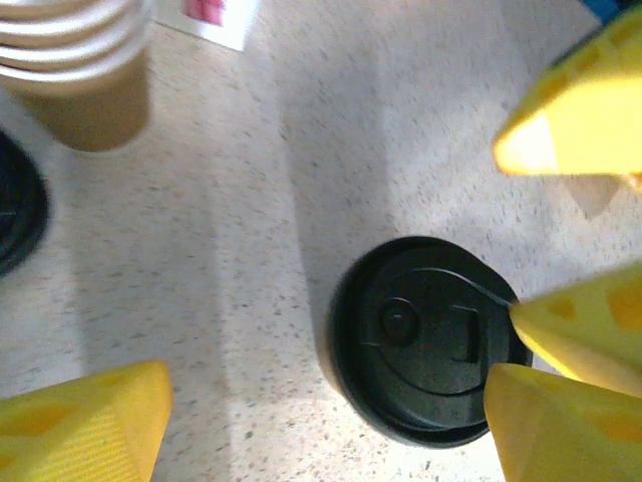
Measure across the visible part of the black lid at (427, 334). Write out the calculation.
Actual span ~ 8.1 cm
Opposite edges: (372, 424), (476, 258)
Span in pixels = sqrt((476 - 372)**2 + (424 - 258)**2) = 196 px
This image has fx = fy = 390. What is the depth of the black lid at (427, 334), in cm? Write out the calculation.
Depth = focal length * actual span / span in pixels = 390 * 8.1 / 196 = 16.1 cm
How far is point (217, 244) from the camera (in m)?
0.250
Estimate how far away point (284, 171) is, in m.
0.278
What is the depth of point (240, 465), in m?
0.213
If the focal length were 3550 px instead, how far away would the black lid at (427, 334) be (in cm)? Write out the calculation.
Depth = focal length * actual span / span in pixels = 3550 * 8.1 / 196 = 146.7 cm
